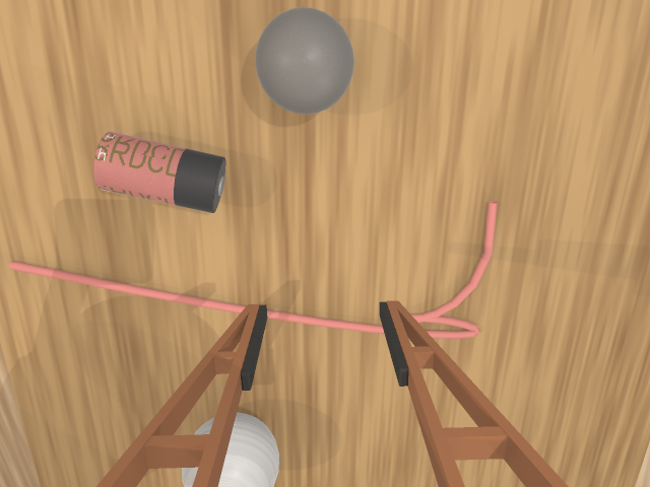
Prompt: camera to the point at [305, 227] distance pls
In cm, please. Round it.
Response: approximately 22 cm

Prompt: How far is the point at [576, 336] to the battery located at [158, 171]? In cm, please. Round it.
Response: approximately 24 cm

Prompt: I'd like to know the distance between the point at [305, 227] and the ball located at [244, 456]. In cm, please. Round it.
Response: approximately 12 cm

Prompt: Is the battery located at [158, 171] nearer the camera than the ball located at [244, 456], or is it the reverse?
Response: the battery

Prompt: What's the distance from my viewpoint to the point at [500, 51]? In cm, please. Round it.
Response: approximately 20 cm

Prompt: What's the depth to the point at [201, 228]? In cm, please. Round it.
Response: approximately 22 cm

